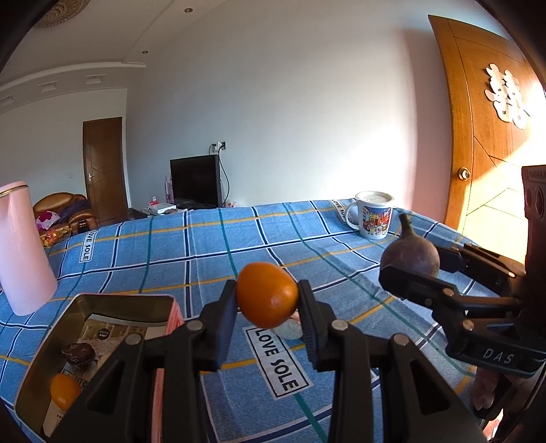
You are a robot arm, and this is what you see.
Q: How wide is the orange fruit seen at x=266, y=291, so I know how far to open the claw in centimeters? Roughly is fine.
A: Best guess: 4 centimetres.
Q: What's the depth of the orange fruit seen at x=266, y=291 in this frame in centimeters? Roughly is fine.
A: Roughly 10 centimetres from the viewpoint.
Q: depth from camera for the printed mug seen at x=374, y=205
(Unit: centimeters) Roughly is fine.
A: It's about 41 centimetres away.
